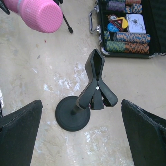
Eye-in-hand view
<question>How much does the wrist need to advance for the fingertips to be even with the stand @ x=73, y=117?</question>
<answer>Around 16.0 cm to go.</answer>
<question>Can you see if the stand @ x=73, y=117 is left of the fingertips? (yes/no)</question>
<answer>Yes</answer>
